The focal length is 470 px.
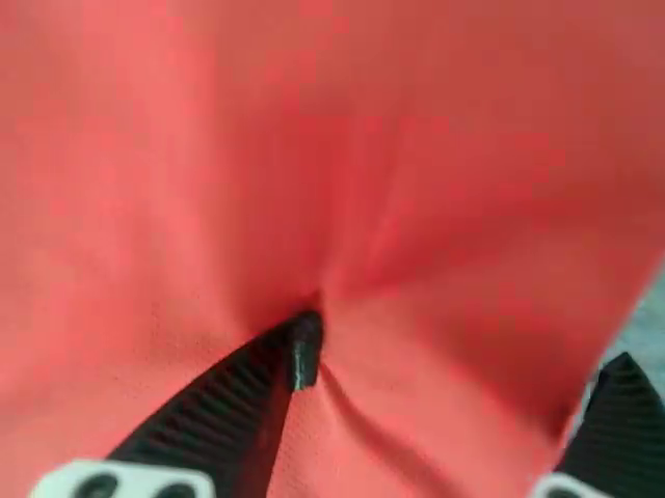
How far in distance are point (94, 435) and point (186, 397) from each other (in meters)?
0.091

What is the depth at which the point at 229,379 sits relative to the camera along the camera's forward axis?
102 millimetres

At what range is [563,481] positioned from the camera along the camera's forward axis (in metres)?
0.075

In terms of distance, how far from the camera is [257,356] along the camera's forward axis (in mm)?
111

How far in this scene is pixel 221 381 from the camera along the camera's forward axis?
101 millimetres

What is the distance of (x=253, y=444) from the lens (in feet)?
0.285

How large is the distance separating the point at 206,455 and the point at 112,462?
1.5cm

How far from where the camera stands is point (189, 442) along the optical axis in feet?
0.274

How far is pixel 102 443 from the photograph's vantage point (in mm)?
160

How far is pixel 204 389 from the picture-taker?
0.097 m

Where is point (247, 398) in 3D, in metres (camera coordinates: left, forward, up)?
(0.020, 0.098, -0.031)

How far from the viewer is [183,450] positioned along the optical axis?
0.269ft

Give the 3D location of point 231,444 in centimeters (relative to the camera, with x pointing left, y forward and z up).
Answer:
(2.0, 8.5, -3.5)

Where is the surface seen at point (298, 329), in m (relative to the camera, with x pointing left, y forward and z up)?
(0.012, 0.125, -0.021)
